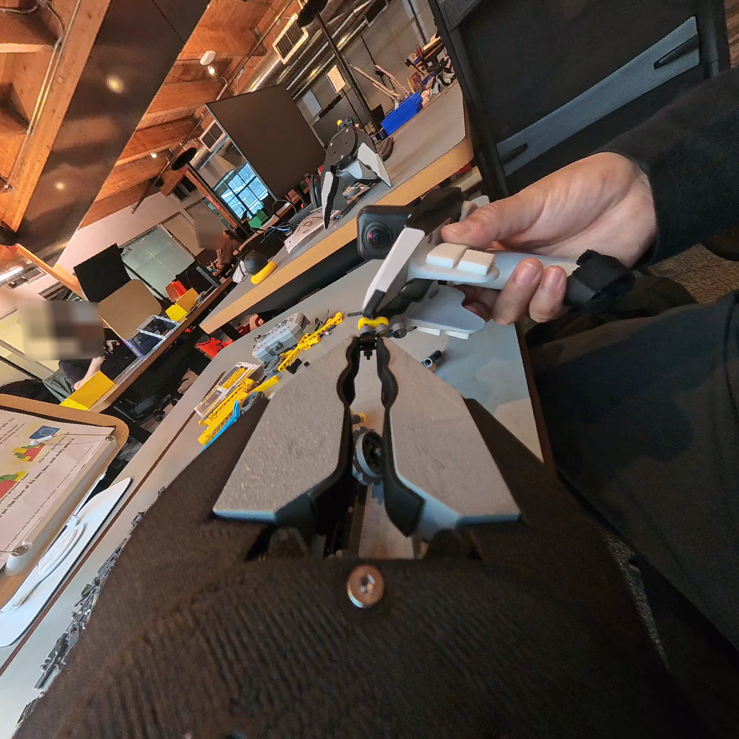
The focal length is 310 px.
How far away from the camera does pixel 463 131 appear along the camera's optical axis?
483 millimetres

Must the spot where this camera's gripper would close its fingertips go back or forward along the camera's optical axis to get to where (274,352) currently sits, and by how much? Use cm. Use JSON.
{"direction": "forward", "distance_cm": 36.2}

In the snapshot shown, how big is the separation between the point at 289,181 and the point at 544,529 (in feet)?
4.558

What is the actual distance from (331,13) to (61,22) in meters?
3.774

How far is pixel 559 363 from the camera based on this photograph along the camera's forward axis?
31.5 cm

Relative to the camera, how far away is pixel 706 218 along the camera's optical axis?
17.8 cm

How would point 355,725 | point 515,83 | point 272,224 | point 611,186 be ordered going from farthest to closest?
point 272,224 > point 515,83 > point 611,186 > point 355,725

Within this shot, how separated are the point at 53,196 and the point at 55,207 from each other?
0.634ft

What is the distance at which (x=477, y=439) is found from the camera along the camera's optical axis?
0.268 ft

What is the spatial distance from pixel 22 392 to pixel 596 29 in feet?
12.357

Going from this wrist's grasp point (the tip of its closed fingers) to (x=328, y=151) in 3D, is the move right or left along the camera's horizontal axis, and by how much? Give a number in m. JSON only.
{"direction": "left", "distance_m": 0.077}

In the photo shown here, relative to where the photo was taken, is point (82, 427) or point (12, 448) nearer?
point (12, 448)

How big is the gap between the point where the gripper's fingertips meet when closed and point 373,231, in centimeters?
16.5

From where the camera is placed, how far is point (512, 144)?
2.777 feet

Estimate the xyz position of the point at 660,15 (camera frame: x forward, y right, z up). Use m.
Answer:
(0.639, 0.600, 0.729)

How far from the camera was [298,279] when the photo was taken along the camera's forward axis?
692 mm

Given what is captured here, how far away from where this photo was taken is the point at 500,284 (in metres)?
0.206

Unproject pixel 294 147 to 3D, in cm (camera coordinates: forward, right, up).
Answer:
(125.6, -30.3, 90.0)

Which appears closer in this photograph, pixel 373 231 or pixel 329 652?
pixel 329 652

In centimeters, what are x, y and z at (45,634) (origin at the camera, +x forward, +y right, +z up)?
(34.9, -36.4, -29.8)

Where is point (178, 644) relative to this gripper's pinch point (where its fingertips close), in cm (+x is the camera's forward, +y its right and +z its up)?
(-10.9, -2.7, -5.4)

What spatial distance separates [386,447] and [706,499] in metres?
0.250

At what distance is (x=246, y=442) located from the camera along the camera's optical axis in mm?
80

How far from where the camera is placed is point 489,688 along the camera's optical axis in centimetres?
4.0

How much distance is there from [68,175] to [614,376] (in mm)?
6414

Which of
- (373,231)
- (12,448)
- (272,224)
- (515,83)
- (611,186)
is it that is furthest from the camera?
(272,224)

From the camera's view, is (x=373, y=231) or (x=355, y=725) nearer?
(x=355, y=725)
